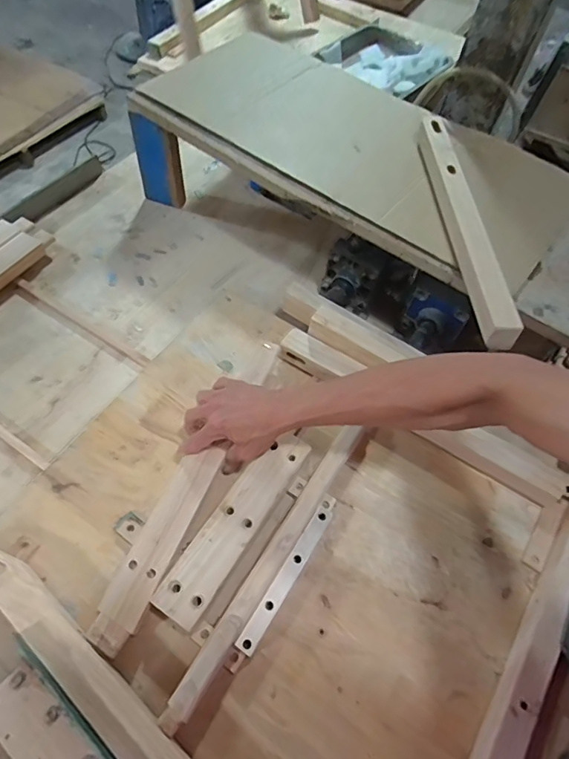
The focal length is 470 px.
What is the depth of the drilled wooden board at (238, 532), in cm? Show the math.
Edges: (293, 436), (168, 618)
True size ≈ 26.8 cm
Size in pixels = √((293 − 168)² + (618 − 436)²) = 221 px
Distance from the camera = focal length × true size ÷ size in pixels = 470 × 26.8 ÷ 221 = 57.0 cm
